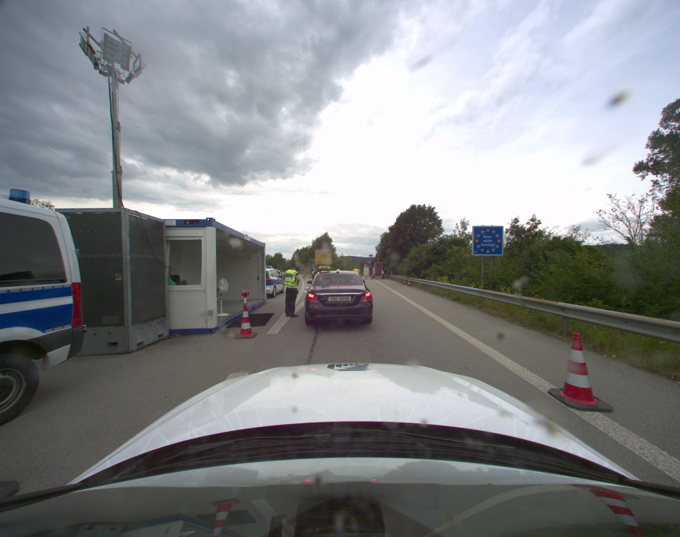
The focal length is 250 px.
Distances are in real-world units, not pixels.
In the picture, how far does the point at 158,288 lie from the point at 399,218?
38664 millimetres

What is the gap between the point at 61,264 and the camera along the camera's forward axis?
3168 mm

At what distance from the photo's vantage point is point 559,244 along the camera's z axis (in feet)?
37.1

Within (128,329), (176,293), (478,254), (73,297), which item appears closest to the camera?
(73,297)

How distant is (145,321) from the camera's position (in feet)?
17.2

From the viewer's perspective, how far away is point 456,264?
62.6 ft

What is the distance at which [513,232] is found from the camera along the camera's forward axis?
13869 millimetres

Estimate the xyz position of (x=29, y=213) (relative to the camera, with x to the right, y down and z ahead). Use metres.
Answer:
(-3.59, -0.60, 2.90)

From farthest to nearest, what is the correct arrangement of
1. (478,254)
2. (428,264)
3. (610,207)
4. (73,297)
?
(428,264), (478,254), (610,207), (73,297)

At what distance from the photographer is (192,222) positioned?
626 centimetres

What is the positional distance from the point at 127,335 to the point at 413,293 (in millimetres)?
13915

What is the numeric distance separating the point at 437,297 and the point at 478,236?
3.72m

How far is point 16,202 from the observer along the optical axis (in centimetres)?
294

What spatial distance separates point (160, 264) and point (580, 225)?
17746 mm

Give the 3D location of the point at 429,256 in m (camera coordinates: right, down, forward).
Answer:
(7.77, -0.92, 23.44)

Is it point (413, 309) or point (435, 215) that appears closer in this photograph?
point (413, 309)

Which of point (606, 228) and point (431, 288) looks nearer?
point (606, 228)

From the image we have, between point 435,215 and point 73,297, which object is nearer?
point 73,297

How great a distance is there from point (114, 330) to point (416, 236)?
39249mm

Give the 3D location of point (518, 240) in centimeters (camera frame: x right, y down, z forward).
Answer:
(1079, -165, 1581)

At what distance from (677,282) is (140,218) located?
11.3 m

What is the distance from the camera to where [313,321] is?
20.0 ft

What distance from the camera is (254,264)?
39.9 ft
